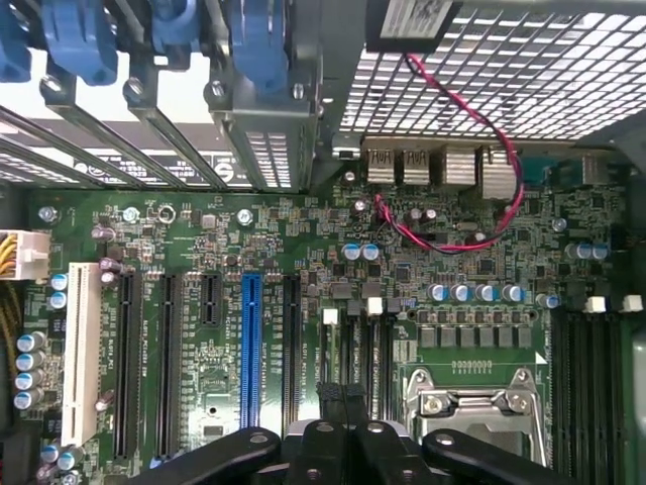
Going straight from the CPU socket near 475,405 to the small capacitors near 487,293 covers 58 millimetres.
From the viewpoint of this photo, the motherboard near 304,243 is 211 millimetres away.
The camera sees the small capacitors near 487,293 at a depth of 207 millimetres.
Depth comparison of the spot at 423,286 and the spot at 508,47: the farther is the spot at 423,286.
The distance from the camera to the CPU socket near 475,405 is 205 millimetres.
